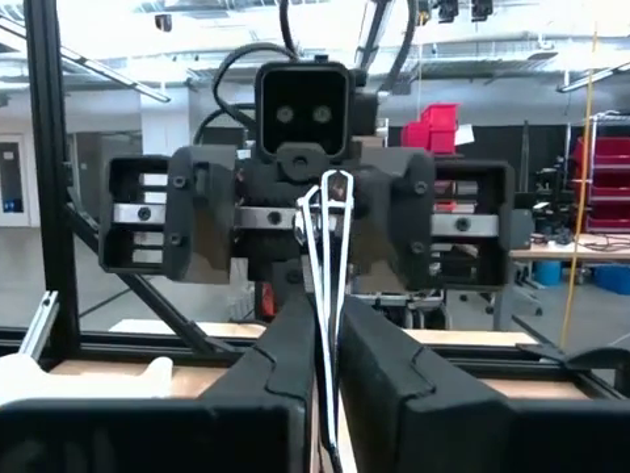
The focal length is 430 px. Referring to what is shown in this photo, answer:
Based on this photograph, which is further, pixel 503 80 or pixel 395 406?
pixel 503 80

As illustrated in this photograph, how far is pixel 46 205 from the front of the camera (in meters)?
0.569

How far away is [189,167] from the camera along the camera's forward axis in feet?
0.596

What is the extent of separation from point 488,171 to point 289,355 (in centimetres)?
15.8

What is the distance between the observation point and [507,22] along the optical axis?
4.177 metres

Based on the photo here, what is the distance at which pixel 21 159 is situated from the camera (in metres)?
4.565

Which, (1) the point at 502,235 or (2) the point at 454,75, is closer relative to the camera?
(1) the point at 502,235

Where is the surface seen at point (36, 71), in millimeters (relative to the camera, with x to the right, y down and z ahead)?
(-385, -228, 549)

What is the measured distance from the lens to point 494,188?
19.9 centimetres

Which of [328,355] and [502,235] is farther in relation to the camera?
[502,235]

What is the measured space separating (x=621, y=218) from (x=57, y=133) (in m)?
4.443

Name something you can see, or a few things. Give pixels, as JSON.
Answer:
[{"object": "slim clear-wrapped stick", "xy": [324, 230]}]

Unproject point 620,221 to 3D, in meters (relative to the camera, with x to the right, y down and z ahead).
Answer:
(2.535, -0.126, 3.740)

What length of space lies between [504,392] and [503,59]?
4.776 m

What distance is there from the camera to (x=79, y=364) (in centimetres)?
59.1

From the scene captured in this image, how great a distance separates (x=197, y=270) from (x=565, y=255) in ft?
7.197

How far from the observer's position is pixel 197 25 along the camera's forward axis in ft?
13.882

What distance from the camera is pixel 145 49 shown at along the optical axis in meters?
4.229
